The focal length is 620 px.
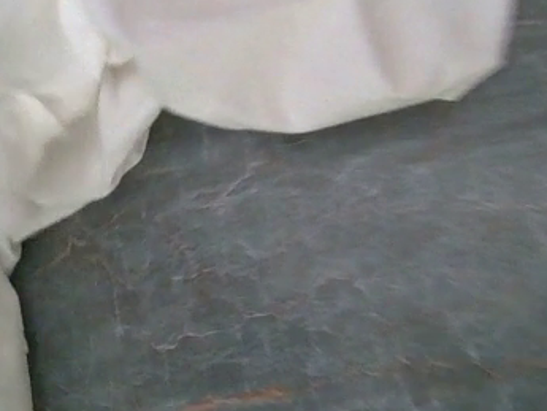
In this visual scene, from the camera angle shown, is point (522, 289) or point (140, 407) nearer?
point (522, 289)

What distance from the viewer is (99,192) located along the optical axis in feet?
0.945

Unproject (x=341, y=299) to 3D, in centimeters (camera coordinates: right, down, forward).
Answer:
(2.7, 3.7, 24.8)

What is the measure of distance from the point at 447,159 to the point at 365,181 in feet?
0.109

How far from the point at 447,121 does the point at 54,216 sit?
187 millimetres

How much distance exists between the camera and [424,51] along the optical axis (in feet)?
0.761

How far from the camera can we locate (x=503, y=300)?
0.222 meters

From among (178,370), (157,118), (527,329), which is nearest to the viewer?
(527,329)

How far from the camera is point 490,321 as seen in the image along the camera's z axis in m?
0.223

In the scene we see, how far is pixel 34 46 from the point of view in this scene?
277 mm

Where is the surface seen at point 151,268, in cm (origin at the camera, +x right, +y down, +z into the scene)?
(-5.7, 2.9, 28.8)

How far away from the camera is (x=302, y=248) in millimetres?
258

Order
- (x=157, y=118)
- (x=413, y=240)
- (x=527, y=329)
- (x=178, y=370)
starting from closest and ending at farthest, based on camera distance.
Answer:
(x=527, y=329) → (x=413, y=240) → (x=178, y=370) → (x=157, y=118)

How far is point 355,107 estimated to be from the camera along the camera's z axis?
226mm

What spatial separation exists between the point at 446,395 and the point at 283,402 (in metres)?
0.065

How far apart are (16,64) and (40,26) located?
20mm

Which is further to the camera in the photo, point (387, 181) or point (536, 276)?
point (387, 181)

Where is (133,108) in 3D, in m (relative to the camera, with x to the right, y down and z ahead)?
(-0.062, -0.043, 0.275)

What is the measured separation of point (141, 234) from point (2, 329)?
8.3 centimetres

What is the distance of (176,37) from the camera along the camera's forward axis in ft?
0.734

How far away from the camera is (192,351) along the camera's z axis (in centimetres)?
27.3

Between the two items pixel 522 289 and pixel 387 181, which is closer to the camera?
pixel 522 289

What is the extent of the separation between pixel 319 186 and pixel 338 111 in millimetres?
40
